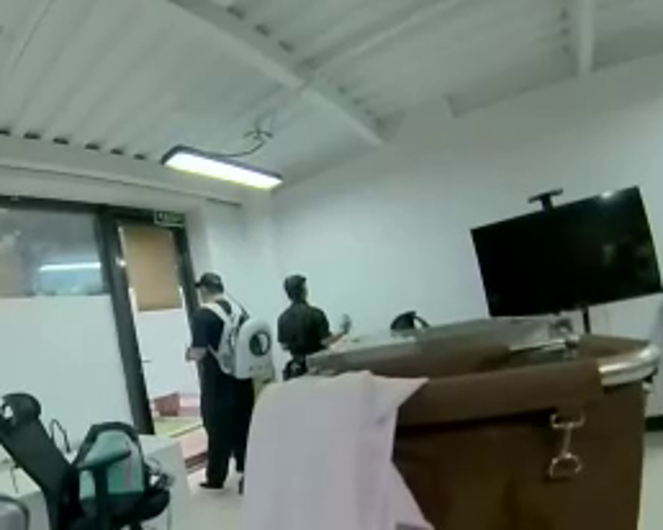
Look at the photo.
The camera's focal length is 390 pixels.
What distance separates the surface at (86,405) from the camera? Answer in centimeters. Around 255.7 cm.
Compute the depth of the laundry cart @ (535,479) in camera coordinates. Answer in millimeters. Around 327 mm.
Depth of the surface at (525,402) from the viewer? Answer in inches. Around 13.2 in.
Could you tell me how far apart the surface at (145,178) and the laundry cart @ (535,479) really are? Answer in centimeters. Around 357.1 cm.
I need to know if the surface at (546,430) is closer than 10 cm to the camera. No.
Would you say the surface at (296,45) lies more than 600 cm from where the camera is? No.
